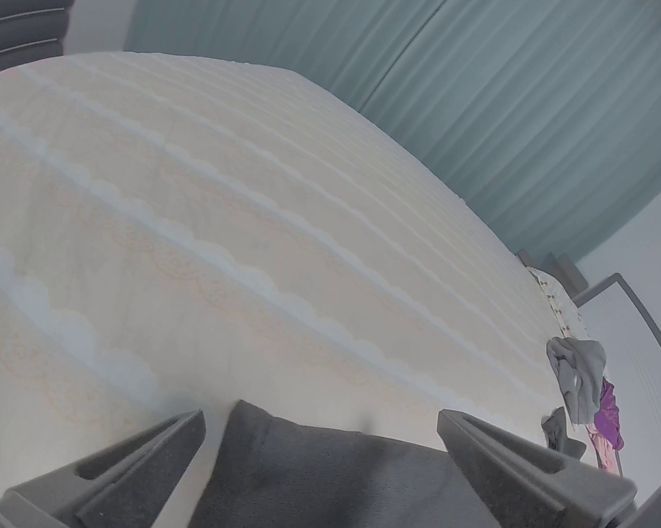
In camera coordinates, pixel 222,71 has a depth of 0.422 meters.
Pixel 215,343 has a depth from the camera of 0.108 meters.
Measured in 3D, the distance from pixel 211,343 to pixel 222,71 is 0.555 meters.
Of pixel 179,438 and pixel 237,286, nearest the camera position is pixel 179,438.
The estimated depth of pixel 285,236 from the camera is 0.186 meters.
